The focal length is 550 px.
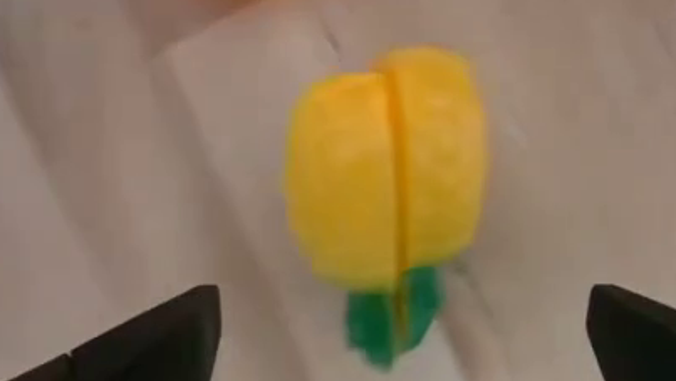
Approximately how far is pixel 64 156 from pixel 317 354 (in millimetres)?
99

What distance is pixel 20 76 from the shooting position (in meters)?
0.172

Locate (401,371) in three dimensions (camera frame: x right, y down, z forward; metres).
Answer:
(0.019, 0.054, 0.158)

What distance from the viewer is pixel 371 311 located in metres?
0.133

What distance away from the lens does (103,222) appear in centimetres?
17.1

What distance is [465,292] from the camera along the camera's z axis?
0.154 metres

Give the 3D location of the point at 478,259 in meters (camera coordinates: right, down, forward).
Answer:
(0.040, 0.020, 0.153)

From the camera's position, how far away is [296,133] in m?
0.121

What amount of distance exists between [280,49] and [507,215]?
80 mm

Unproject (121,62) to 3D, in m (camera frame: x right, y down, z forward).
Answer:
(-0.065, -0.038, 0.167)

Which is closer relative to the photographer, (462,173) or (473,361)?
(462,173)

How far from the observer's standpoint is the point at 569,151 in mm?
147

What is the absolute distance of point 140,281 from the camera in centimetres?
17.0

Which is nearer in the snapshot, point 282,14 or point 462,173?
point 462,173

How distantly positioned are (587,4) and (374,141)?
8.0cm

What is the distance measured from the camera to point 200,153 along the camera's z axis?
6.48 inches

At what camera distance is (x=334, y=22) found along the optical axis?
0.156 meters

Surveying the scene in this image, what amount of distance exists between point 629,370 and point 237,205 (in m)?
0.112

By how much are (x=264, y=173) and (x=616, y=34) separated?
105 mm

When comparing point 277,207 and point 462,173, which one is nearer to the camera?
point 462,173

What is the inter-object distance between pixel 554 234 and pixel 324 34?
8.6cm
